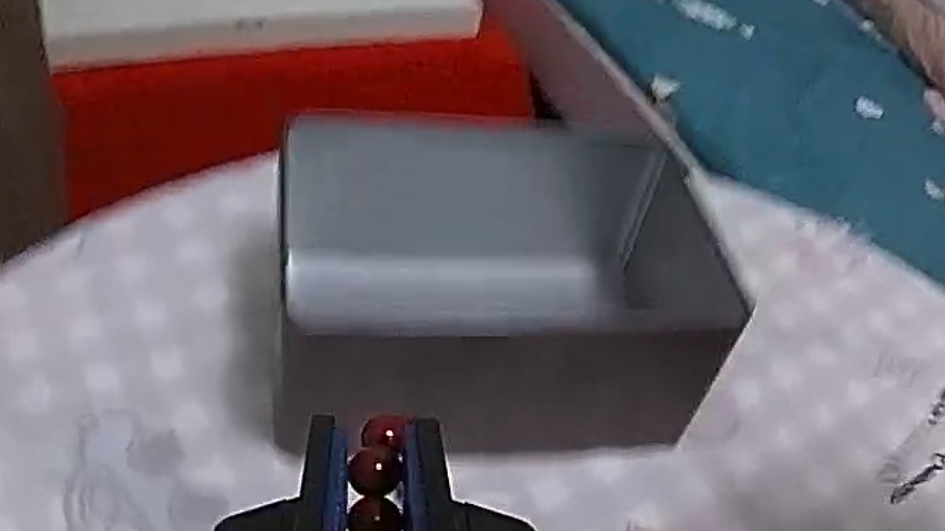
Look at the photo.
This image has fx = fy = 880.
Estimate how far from the lens the grey box is.
A. 7.8 in
B. 13.4 in
C. 2.6 in
D. 4.5 in
=> B.
what's the real distance the teal sheet @ (x=769, y=102) to the grey box @ (x=532, y=288)
A. 48.9 in
B. 33.3 in
C. 22.6 in
D. 72.0 in
=> B.
How about the grey box, does it exceed 6.8 in across?
A. Yes
B. No
=> B.
Give me the depth of the teal sheet.
A. 26.3 in
B. 40.7 in
=> B.
